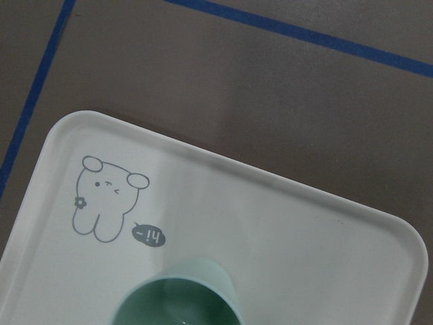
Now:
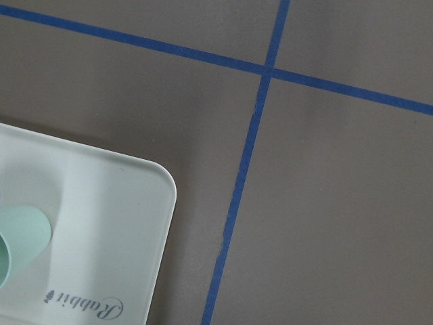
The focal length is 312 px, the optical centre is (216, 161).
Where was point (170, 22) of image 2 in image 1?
[421, 34]
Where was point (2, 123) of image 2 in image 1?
[185, 145]
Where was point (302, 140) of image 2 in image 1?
out of view
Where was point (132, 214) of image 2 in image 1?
[353, 289]
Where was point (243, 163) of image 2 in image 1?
out of view
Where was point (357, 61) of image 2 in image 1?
out of view
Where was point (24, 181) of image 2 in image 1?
[203, 226]
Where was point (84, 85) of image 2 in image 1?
[298, 105]
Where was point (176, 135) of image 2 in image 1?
[420, 181]
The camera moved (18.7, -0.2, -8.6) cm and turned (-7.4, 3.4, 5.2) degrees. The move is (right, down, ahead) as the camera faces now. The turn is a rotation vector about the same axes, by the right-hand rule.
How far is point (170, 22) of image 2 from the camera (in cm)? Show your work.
In image 1: (421, 34)
Lens distortion: small
With the camera's turn undone = (421, 34) rotated by (7.4, -3.4, -5.2) degrees = (394, -28)
Parallax in x = 394 - 170 = 224 px
Pixels from centre = 394 - 216 = 178 px
Depth = (focal length × move right - pixels from centre × move ahead) / parallax = (312 × 18.7 - 178 × (-8.6)) / 224 = (5834.4 - (-1530.8)) / 224 = 7365.2 / 224 = 32.9 cm
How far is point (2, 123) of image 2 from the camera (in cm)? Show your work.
In image 1: (185, 145)
Lens distortion: small
With the camera's turn undone = (185, 145) rotated by (7.4, -3.4, -5.2) degrees = (162, 108)
Parallax in x = 162 - 2 = 160 px
Pixels from centre = 162 - 216 = -54 px
Depth = (focal length × move right - pixels from centre × move ahead) / parallax = (312 × 18.7 - (-54) × (-8.6)) / 160 = (5834.4 - 464.4) / 160 = 5370 / 160 = 33.6 cm
